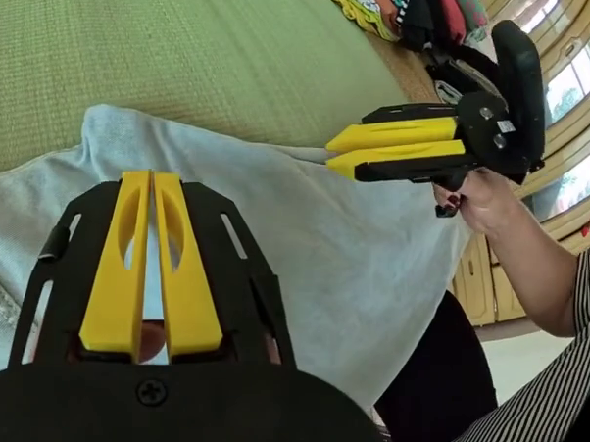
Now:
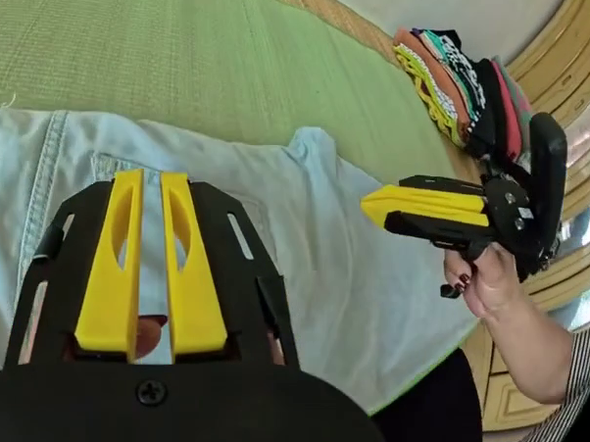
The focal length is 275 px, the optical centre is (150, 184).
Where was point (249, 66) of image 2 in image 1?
[25, 43]
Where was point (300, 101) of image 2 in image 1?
[109, 60]
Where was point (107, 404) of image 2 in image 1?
on the gripper
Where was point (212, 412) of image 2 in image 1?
on the gripper
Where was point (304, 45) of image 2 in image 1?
out of view
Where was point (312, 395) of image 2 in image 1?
on the gripper
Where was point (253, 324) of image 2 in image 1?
on the gripper
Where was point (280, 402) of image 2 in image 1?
on the gripper
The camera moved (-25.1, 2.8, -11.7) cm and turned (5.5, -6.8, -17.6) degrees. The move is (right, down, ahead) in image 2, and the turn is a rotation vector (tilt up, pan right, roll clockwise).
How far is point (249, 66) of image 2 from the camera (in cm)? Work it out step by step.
Match in image 1: (25, 43)
Lens distortion: too large to triangulate
Estimated depth ≈ 46.5 cm
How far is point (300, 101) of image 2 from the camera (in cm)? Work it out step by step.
Match in image 1: (109, 60)
Lens distortion: too large to triangulate
Estimated depth ≈ 46.3 cm
